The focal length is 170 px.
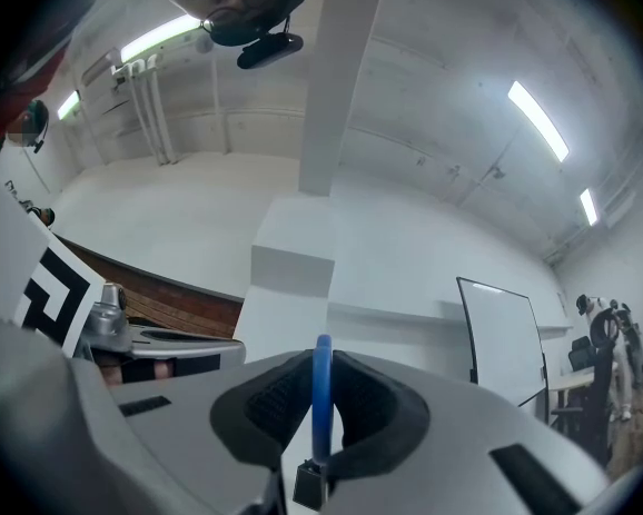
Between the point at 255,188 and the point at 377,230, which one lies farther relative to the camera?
the point at 255,188

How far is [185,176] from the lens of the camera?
1.381m

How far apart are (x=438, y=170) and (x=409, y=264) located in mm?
1393

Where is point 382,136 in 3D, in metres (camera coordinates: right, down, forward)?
(0.614, -1.268, 1.475)

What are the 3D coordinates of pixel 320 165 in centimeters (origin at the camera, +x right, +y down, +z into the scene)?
(-0.6, -54.0, 91.5)

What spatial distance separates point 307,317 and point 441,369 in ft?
3.183

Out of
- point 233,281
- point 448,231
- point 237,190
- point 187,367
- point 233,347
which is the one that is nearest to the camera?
point 187,367

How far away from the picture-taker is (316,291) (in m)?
0.817

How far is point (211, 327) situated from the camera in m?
0.809

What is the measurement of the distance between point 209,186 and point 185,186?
278 millimetres

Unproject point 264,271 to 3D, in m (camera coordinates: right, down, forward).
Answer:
(-0.279, 0.069, 0.791)

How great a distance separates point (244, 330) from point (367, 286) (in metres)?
0.685

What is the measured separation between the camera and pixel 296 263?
2.555 ft

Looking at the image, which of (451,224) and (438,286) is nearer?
(438,286)

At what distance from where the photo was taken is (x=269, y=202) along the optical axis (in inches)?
49.90

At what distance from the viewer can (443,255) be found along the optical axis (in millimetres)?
1221

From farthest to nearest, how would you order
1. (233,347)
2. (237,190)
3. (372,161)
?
(372,161)
(237,190)
(233,347)

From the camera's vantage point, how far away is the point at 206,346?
3.91 inches

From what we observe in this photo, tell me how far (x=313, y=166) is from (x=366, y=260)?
665 mm

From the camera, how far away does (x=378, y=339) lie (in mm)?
909

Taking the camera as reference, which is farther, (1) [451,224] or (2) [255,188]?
(1) [451,224]

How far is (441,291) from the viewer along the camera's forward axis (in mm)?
993

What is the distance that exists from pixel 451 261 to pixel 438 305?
20.01 inches
